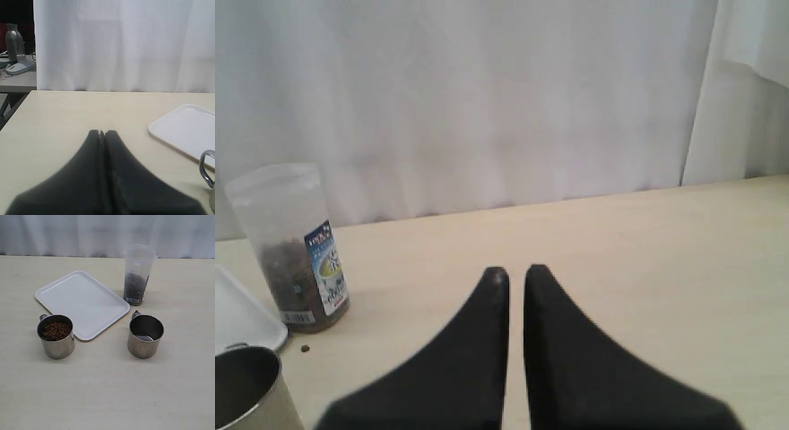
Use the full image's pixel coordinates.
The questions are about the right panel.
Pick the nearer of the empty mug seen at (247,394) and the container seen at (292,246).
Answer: the empty mug
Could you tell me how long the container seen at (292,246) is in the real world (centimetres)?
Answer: 18.1 cm
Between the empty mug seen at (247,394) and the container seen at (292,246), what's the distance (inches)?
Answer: 5.4 in
